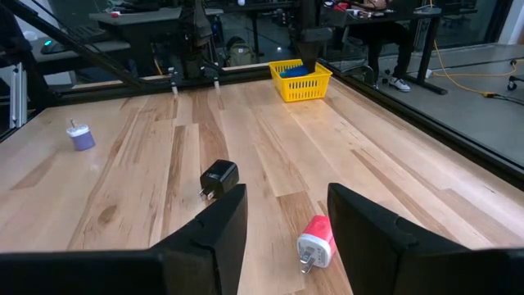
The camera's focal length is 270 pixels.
- If a divider were set up midway between the black plug at (219,179) and the red-white plug at (315,242), which compartment would the red-white plug at (315,242) end up in, from the camera's view: left or right?
= right
- As the camera sees it, on which side, right or left, is the red-white plug at (315,242) free to be touched without a sideways swipe also catching the black plug at (219,179)?
= right
- A curtain is raised over the photo from its bottom edge. Which of the red-white plug at (315,242) or the black plug at (219,179) gets covered first?
= the red-white plug
